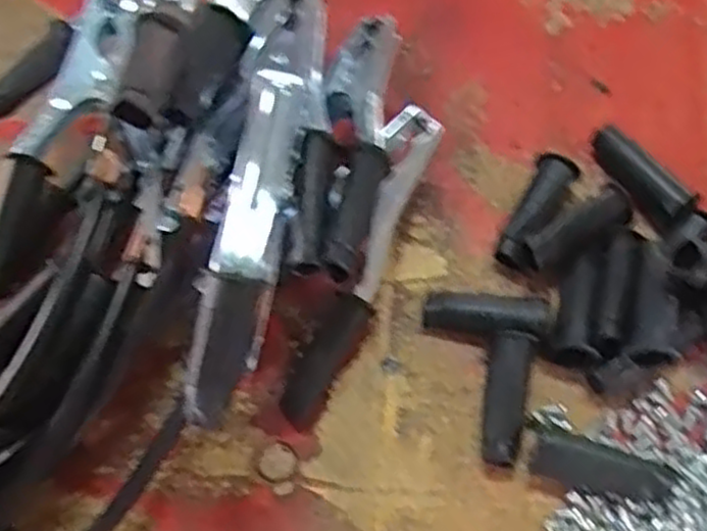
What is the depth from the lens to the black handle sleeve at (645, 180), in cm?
39.8
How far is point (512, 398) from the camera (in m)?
0.35
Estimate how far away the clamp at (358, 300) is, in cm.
36.8
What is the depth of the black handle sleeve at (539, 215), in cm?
39.2
